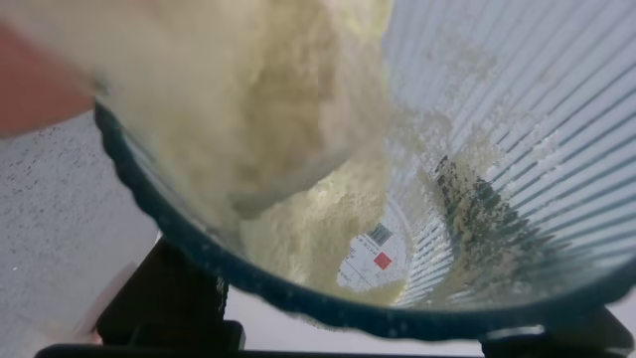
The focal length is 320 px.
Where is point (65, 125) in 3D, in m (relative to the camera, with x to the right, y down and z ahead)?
(-0.152, -0.034, 0.194)

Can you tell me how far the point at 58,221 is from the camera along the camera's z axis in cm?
25.6

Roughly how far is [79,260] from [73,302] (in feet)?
0.394

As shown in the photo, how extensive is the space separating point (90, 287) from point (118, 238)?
9.0cm

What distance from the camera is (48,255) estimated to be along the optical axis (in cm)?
27.7

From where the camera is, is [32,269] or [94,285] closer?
[32,269]

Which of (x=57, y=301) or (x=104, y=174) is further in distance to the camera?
(x=57, y=301)

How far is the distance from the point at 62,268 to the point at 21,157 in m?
0.197

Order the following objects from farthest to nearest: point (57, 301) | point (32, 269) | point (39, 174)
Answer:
point (57, 301)
point (32, 269)
point (39, 174)

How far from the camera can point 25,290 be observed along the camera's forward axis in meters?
0.279

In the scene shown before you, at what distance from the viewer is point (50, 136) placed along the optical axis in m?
0.188

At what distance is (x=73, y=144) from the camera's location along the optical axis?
21.2 cm

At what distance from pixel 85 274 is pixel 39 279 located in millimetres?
116

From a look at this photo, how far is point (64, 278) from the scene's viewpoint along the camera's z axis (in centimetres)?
34.4

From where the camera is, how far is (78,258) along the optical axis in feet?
1.127

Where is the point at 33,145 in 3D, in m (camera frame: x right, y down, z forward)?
(-0.159, -0.021, 0.179)

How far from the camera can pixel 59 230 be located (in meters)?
0.268
